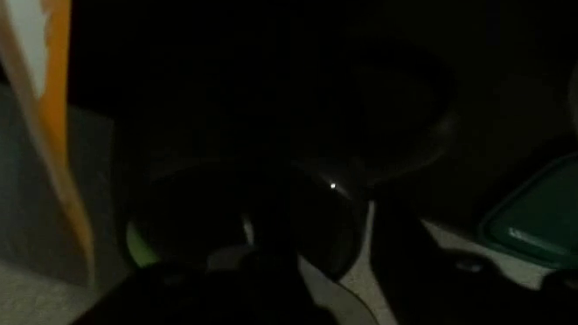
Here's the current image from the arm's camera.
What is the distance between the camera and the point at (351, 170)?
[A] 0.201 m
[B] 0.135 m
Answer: [A]
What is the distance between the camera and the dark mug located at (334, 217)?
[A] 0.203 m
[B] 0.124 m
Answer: [A]
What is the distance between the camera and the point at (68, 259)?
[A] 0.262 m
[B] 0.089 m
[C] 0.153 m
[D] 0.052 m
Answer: [A]
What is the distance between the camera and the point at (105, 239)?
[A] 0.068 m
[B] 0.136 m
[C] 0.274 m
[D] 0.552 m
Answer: [C]
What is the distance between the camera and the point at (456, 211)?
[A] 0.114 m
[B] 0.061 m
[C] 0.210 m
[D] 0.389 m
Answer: [D]
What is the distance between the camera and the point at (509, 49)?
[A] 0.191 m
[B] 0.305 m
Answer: [B]
